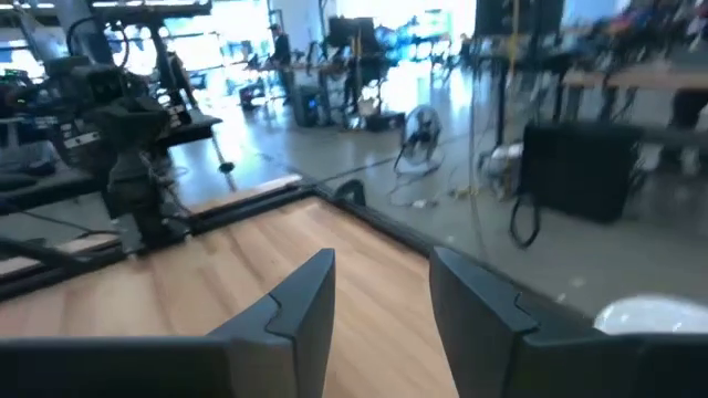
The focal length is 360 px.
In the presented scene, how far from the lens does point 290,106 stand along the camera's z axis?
559.4 centimetres

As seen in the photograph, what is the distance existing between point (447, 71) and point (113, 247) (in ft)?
16.012

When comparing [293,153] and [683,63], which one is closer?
[683,63]

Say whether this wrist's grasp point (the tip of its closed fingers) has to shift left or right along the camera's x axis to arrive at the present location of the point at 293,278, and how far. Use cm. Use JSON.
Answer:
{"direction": "left", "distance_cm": 2.4}

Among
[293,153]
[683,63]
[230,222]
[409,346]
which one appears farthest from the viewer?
[293,153]

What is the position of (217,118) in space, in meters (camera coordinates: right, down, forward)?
(-0.479, -0.295, 1.279)

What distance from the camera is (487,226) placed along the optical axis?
238.4cm

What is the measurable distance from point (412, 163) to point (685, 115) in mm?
1964

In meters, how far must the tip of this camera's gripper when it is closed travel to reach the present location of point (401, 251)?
0.541

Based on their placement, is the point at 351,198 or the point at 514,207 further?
the point at 514,207

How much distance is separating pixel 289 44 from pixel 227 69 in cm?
97.4

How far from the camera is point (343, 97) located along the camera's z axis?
5289 mm

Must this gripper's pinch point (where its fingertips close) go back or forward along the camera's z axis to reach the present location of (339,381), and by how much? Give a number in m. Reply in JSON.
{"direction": "forward", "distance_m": 0.296}

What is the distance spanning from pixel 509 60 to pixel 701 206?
163.5cm

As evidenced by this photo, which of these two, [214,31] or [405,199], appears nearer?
[405,199]

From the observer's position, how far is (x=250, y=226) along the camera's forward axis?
0.787m

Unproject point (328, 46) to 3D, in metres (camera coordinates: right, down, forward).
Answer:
(-0.323, -2.139, 4.955)

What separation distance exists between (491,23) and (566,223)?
1658 millimetres

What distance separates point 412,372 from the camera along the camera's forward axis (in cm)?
40.9

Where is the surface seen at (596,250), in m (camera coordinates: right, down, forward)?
(1.394, 0.279, 2.018)

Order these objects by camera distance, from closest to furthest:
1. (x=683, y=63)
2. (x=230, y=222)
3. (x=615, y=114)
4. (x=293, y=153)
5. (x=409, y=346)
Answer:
(x=409, y=346), (x=230, y=222), (x=683, y=63), (x=615, y=114), (x=293, y=153)

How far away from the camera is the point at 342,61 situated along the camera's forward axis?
4.951 m

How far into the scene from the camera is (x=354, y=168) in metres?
3.671

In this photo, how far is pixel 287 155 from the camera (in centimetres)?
428.6

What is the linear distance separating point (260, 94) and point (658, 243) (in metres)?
5.021

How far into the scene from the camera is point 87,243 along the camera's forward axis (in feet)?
2.438

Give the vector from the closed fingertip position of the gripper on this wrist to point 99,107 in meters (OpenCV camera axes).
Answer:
(-0.344, -0.142, 0.360)
